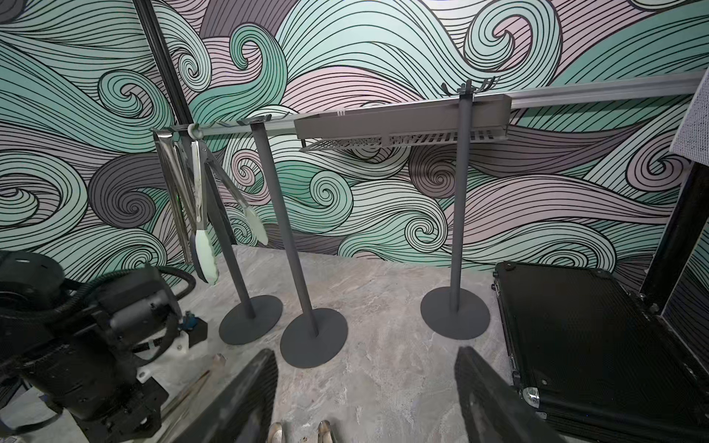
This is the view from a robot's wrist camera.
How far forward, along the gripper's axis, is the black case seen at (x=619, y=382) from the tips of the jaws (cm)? approximately 14.7 centimeters
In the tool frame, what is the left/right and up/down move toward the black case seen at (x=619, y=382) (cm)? 34.3 centimeters right, 24.3 centimeters down
